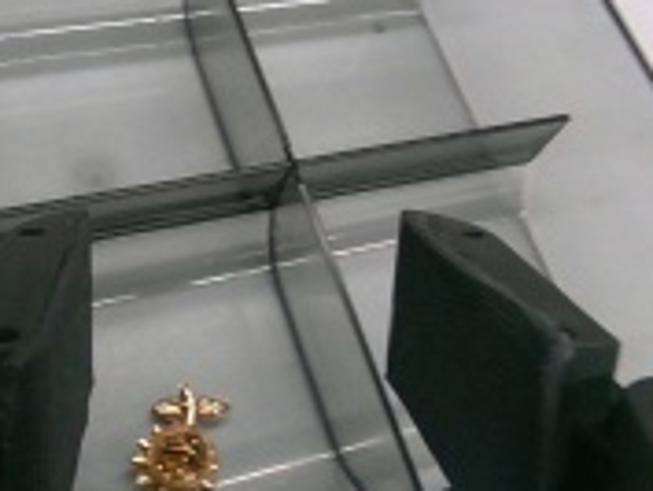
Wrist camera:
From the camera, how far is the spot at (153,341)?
14.5cm
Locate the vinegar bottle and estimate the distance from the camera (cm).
not in view
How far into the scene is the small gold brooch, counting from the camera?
13.5cm
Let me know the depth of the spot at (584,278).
17.1cm
